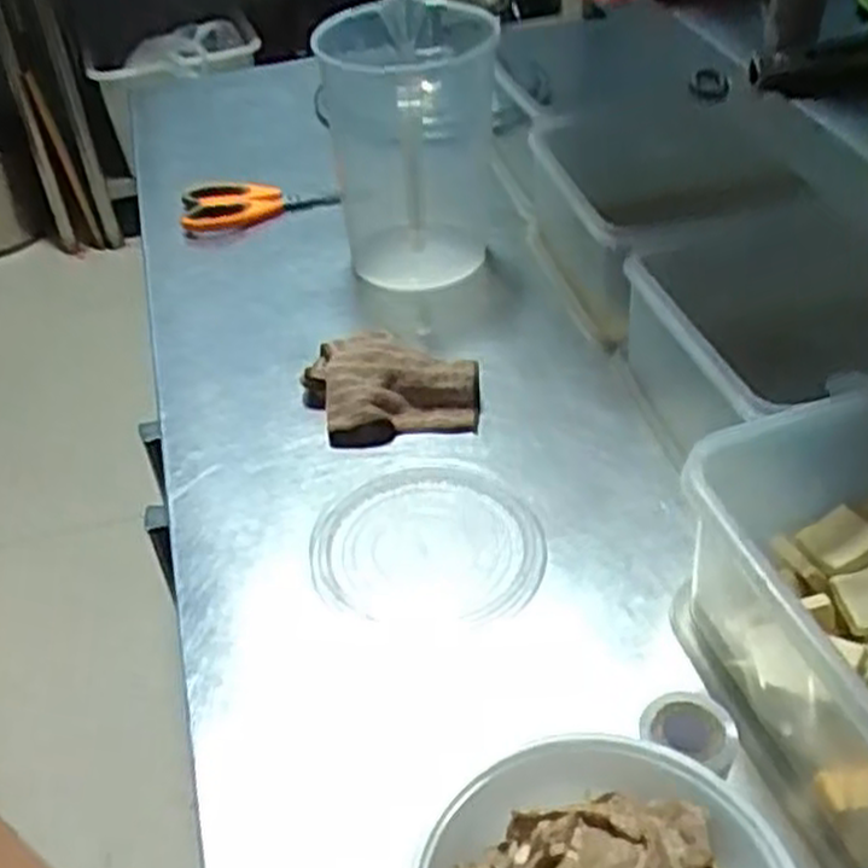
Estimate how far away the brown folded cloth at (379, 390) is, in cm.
81.4
